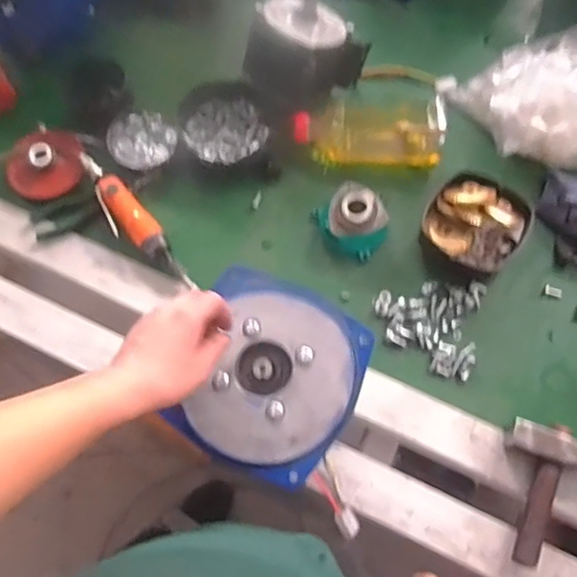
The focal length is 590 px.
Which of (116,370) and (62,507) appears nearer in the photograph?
(116,370)

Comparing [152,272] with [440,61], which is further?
[440,61]

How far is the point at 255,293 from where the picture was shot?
0.66 m

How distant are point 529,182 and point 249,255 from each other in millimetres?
414

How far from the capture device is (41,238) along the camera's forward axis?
85.6 centimetres

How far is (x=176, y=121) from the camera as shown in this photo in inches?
35.42

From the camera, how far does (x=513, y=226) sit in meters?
0.80

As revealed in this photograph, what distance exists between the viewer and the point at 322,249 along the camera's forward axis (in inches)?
33.56

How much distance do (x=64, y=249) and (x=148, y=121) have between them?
0.23 meters

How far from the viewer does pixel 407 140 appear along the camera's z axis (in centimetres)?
88.0

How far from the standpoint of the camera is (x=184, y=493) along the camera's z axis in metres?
1.45

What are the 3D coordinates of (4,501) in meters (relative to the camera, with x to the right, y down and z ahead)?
(-0.204, 0.153, 0.428)

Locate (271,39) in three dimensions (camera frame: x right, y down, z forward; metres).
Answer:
(-0.023, -0.345, 0.823)

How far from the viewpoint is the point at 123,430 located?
1458mm

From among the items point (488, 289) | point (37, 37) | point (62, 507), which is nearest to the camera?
point (488, 289)

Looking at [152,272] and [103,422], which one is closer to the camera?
[103,422]

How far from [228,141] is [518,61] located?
0.43 meters

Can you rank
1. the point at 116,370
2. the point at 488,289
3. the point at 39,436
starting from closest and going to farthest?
the point at 39,436 < the point at 116,370 < the point at 488,289

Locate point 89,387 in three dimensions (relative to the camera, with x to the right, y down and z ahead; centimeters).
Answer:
(-16.2, 8.0, 48.5)

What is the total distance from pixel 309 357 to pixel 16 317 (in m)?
0.45

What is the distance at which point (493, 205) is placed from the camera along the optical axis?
0.81 metres

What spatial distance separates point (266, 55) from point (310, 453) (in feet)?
1.80

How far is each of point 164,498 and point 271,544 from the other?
3.516ft
